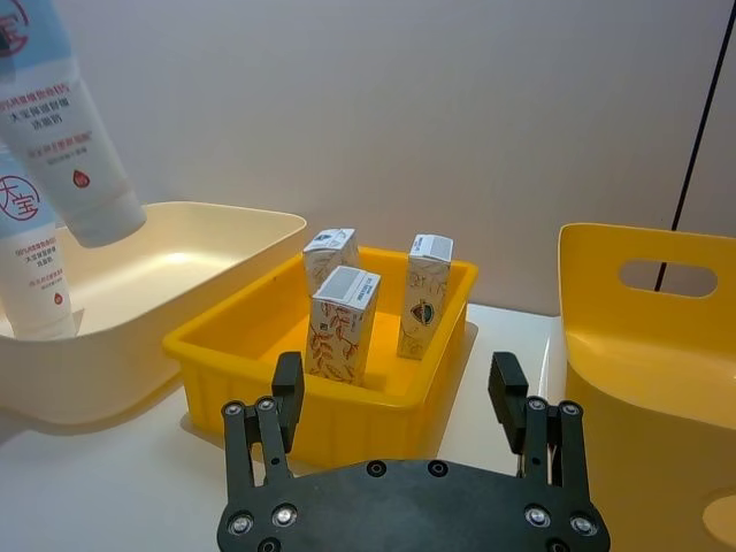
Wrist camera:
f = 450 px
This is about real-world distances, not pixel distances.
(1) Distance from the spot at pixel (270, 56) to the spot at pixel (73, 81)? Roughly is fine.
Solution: 0.29 m
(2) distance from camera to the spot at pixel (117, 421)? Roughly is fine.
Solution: 0.33 m
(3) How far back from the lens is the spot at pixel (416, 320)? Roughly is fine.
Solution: 0.39 m
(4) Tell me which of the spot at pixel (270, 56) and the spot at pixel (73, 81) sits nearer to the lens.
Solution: the spot at pixel (73, 81)
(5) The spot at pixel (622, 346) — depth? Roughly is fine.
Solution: 0.44 m
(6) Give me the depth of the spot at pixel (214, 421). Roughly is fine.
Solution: 0.31 m
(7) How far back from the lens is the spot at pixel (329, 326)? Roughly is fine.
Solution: 0.29 m
